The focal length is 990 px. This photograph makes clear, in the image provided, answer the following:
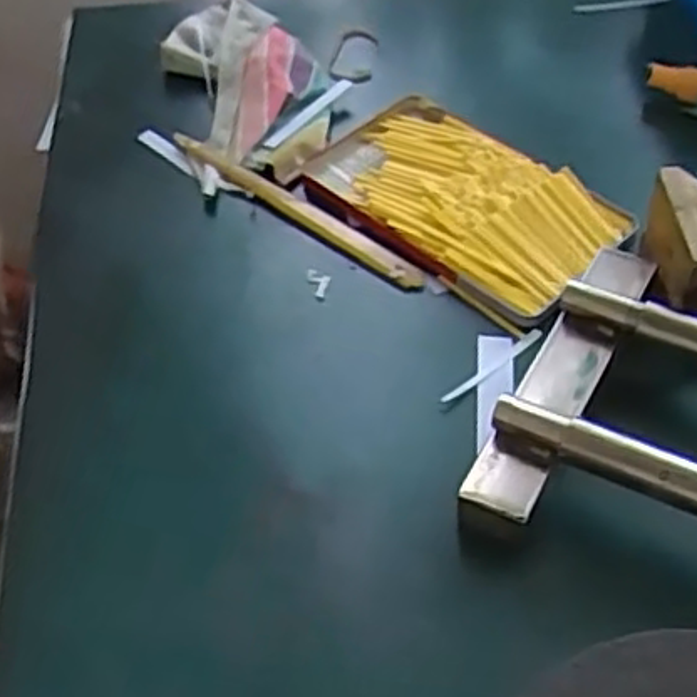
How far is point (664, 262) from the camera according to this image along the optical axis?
1.876 ft

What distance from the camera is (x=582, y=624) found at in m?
0.449

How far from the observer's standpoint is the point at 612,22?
31.81 inches

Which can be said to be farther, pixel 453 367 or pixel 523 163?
pixel 523 163

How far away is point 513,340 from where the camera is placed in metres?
0.583

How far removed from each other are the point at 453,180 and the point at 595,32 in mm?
257

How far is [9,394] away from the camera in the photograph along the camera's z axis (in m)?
1.311

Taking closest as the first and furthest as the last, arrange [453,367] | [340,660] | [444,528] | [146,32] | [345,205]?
[340,660] → [444,528] → [453,367] → [345,205] → [146,32]

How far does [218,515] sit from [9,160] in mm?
1082

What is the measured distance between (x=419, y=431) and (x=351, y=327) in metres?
0.086

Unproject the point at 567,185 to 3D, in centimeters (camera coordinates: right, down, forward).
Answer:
(14.2, -10.6, 64.1)

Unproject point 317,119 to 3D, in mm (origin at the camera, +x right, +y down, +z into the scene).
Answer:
(-20, -161, 719)

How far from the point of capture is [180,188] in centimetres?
68.6

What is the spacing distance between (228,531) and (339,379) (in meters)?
0.115

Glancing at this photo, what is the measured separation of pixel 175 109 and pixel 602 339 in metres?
0.363

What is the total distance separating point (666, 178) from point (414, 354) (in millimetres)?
178

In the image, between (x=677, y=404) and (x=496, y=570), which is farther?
(x=677, y=404)

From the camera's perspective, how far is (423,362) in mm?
575

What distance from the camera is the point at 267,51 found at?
74.5 cm

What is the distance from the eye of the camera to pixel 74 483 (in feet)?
1.734

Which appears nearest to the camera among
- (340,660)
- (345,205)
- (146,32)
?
(340,660)

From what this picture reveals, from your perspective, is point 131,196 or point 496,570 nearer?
point 496,570

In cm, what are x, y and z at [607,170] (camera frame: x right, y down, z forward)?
(19.0, -13.1, 72.2)
